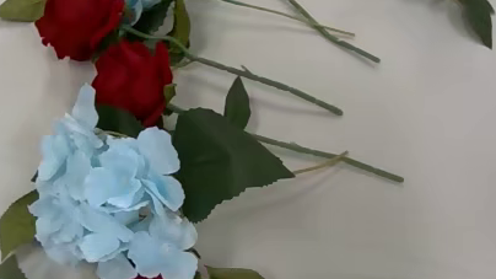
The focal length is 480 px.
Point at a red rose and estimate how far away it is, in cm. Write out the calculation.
Position in the image: (77, 11)
Edge pixels: (45, 3), (117, 24)
Size in pixels = sqrt((117 - 45)^2 + (24 - 3)^2) = 75 px
True size: about 7.1 cm
Depth = focal length * true size / size in pixels = 480 * 7.1 / 75 = 45.4 cm
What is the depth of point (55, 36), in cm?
44.3
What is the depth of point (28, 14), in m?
0.489
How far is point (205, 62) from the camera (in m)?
0.498
